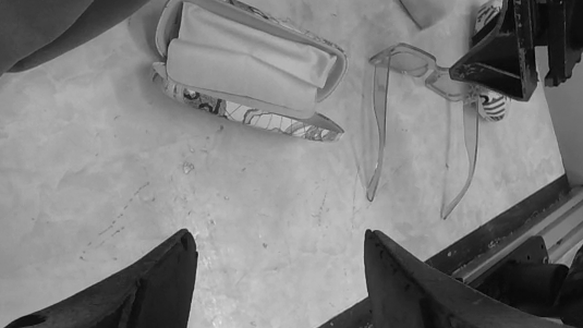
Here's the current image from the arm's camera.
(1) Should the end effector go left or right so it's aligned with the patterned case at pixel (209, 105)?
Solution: left
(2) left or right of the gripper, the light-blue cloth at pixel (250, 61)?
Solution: left
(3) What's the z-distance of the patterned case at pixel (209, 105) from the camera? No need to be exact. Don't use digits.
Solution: twenty-eight centimetres
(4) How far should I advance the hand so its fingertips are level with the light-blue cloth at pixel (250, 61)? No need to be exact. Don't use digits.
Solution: twenty-one centimetres
